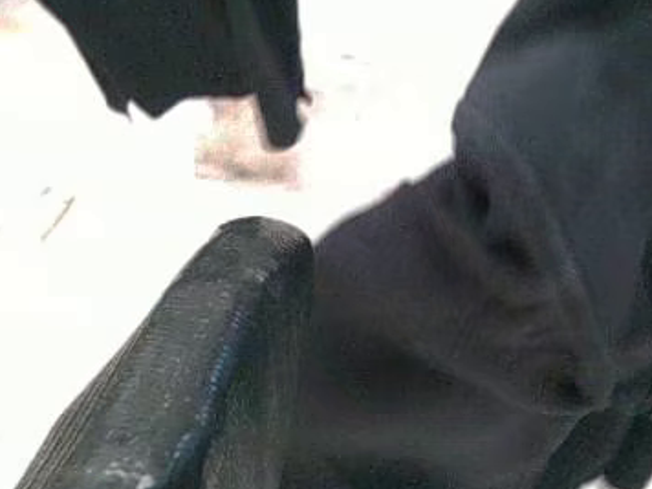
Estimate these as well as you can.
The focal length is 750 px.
Operator: Estimate the distance from the camera to the spot at pixel <171, 189>. I need it in millimeters.
Robot: 1173 mm
Operator: Find the distance between the spot at pixel <39, 467> and the camera. I need it in millimeters.
Robot: 68 mm
Operator: At what distance from the camera does the spot at pixel <233, 165> appear in millimeters?
Robot: 1171 mm
Operator: Which object lies further away from the lens, the spot at pixel <226, 125> or the spot at pixel <213, 326>?
Robot: the spot at pixel <226, 125>
Operator: What distance separates the spot at pixel <171, 189> from the spot at pixel <233, 165> in millimeters?
Robot: 100 mm
